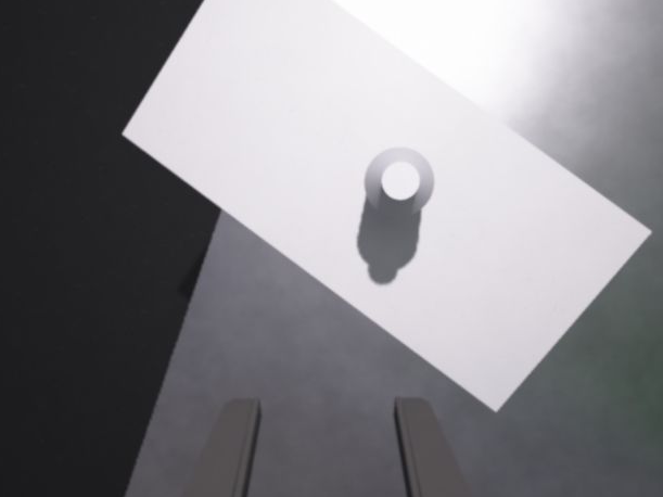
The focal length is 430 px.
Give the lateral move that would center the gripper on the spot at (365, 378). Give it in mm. It's 39 mm right.
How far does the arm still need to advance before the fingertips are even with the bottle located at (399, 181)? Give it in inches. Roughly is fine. 10 in or so.
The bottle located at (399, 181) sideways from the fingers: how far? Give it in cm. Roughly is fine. It's 6 cm right.
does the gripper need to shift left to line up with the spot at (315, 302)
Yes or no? Yes.
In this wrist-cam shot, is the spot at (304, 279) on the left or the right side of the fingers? Left for the spot at (304, 279).
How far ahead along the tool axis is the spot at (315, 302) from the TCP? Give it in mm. Around 356 mm forward.
